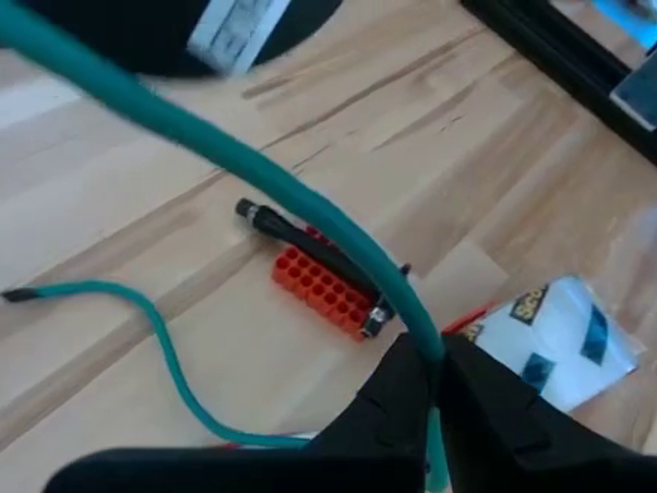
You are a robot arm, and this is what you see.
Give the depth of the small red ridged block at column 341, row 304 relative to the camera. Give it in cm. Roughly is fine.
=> ~26 centimetres.
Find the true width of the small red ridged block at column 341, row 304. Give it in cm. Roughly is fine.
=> ~2 centimetres.
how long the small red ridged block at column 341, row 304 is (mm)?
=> ~57 millimetres.
